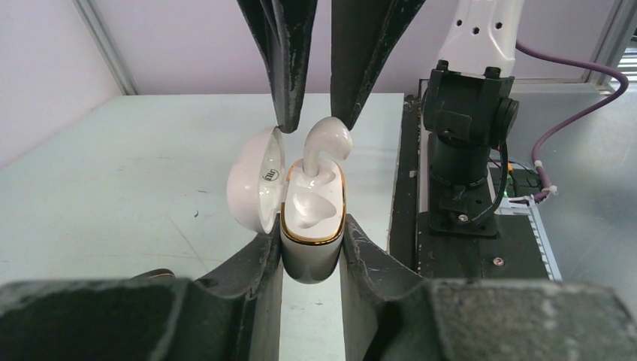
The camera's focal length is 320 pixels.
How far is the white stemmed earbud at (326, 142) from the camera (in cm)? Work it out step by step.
Physical size ≈ 2.0 cm
Endpoints: (304, 156), (348, 130)
Size in pixels = √((348 - 304)² + (156 - 130)²) = 51 px
Distance from the camera = focal length · physical size / size in pixels = 320 · 2.0 / 51 = 12.5 cm
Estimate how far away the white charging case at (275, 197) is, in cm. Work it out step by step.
Physical size ≈ 4.2 cm
Endpoints: (230, 171), (342, 236)
Size in pixels = √((342 - 230)² + (236 - 171)²) = 129 px
Distance from the camera = focal length · physical size / size in pixels = 320 · 4.2 / 129 = 10.4 cm
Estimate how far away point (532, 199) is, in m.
0.38
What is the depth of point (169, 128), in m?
0.64
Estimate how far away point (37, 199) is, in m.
0.50
